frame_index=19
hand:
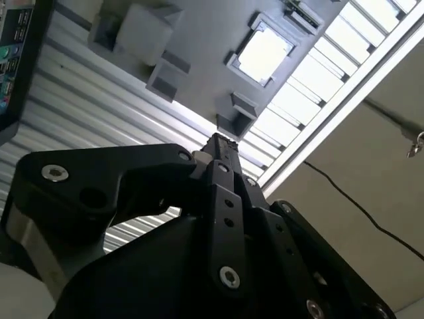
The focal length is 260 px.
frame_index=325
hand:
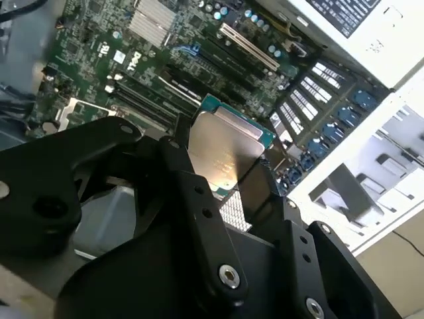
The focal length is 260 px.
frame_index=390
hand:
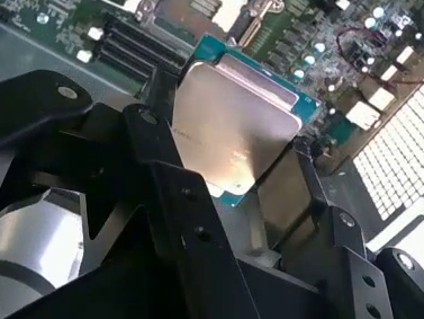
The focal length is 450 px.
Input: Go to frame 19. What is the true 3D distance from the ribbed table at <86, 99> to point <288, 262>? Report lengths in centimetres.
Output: 33.2 cm
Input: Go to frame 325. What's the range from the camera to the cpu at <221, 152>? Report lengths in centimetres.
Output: 14.8 cm
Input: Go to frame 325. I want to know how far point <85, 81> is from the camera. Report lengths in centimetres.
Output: 35.0 cm
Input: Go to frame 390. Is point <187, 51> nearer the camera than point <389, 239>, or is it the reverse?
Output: point <389, 239>
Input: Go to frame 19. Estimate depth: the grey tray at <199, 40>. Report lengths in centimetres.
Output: 29.2 cm
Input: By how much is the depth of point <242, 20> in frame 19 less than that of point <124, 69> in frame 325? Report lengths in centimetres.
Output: 6.0 cm
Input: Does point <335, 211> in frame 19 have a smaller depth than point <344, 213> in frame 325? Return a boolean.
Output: false
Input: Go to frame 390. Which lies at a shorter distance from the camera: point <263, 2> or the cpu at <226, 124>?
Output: the cpu at <226, 124>
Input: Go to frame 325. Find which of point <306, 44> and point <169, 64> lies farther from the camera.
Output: point <169, 64>
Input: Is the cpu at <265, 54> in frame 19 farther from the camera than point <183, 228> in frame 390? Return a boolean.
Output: true
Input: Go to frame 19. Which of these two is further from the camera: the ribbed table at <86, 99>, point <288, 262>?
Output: the ribbed table at <86, 99>
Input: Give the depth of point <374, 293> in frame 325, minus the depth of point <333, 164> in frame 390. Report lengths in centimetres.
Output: -28.8 cm
